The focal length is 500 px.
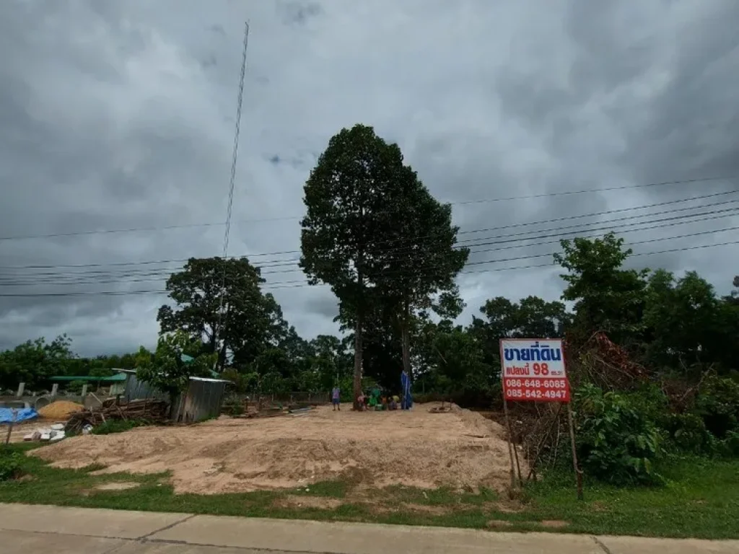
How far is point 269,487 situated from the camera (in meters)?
9.48

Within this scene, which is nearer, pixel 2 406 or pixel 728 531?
pixel 728 531

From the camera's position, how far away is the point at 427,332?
1714 inches

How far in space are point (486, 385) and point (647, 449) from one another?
85.7 ft

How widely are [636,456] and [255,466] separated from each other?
790 centimetres

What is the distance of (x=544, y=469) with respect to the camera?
10266mm

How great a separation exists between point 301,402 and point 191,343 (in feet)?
70.8

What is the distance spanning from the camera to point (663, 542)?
6027 mm

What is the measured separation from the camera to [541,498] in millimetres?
8422

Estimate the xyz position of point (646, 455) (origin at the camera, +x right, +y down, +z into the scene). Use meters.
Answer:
(5.56, 3.58, 9.97)

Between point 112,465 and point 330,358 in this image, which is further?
point 330,358

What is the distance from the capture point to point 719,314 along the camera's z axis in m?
35.0

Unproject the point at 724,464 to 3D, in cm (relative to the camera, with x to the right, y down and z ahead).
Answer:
(840, 445, 1179)

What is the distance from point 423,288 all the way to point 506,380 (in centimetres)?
2526

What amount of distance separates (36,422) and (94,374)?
2406cm

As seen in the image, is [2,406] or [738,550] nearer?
[738,550]

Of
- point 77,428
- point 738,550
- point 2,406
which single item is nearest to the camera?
point 738,550

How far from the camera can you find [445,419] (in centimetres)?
2153

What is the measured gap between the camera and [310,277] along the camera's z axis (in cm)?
3183

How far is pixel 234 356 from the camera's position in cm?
5584

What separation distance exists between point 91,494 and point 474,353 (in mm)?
30498

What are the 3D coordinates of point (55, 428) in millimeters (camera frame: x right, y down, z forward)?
(-12057, 5841, 19141)

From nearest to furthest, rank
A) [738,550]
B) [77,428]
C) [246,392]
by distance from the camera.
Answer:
[738,550] < [77,428] < [246,392]
